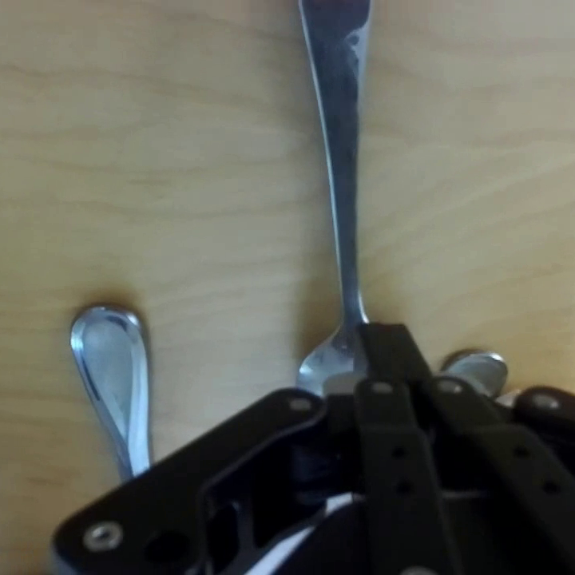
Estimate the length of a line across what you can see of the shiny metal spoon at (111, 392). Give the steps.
Actual size: about 2.2 cm
Opposite edges: (90, 399), (147, 382)
Size in the image = sqrt((147 - 90)^2 + (399 - 382)^2) = 59 px
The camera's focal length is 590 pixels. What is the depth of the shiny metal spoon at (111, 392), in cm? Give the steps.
Distance from the camera = focal length * actual size / size in the image = 590 * 2.2 / 59 = 22.0 cm
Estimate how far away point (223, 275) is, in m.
0.200
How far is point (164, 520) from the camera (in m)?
0.088
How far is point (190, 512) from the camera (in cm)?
9.0
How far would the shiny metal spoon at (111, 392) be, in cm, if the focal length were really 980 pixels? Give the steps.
Distance from the camera = focal length * actual size / size in the image = 980 * 2.2 / 59 = 36.5 cm
